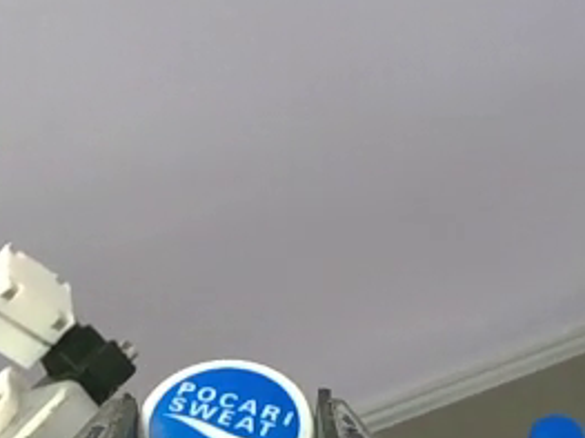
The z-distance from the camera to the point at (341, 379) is 88.5 centimeters.
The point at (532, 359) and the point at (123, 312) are 42.0 centimeters apart.
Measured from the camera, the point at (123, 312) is 75.8 centimeters away.
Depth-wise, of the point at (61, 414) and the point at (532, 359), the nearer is the point at (61, 414).
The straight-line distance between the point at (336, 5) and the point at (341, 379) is 38.3 centimeters.
